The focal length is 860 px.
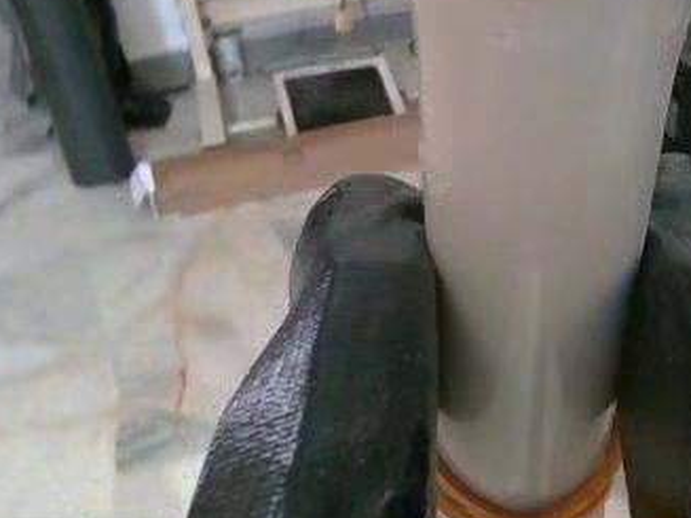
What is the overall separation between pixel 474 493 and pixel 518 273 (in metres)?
0.034

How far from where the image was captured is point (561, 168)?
2.65 inches

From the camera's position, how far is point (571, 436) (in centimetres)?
9.1

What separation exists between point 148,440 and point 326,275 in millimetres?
1160

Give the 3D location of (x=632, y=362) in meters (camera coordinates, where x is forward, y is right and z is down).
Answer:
(0.081, 0.028, 0.010)

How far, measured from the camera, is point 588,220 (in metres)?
0.071

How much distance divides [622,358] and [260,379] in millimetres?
36

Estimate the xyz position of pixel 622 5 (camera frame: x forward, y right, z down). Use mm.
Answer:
(59, 20, -18)

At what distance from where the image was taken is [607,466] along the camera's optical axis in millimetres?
98

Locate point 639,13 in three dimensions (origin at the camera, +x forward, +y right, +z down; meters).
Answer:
(0.060, 0.021, -0.018)

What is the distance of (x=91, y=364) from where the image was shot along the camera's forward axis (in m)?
1.321

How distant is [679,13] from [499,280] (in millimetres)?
28

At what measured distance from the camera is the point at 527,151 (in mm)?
67

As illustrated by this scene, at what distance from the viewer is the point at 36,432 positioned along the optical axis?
1.229 m

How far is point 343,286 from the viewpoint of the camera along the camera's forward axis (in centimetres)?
7.6

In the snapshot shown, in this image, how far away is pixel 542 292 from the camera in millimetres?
76
